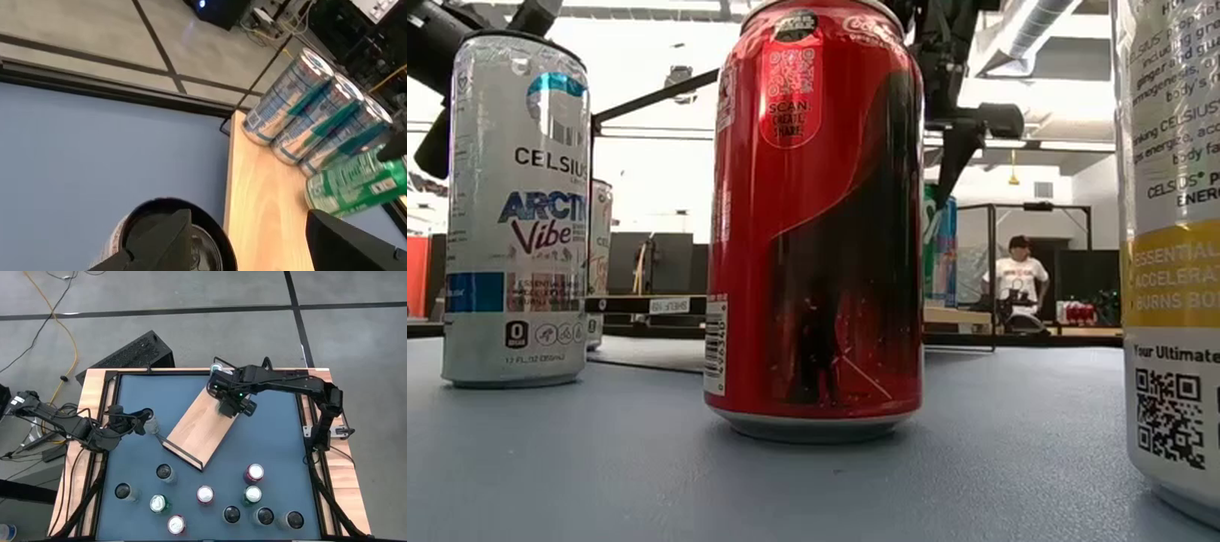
* **the silver can seen at 207,266 forward offset from the jaw tips along the approach axis:** 0.5 in
* **TCP correction for the silver can seen at 207,266:** Left: 0.6 in / down: 1.1 in
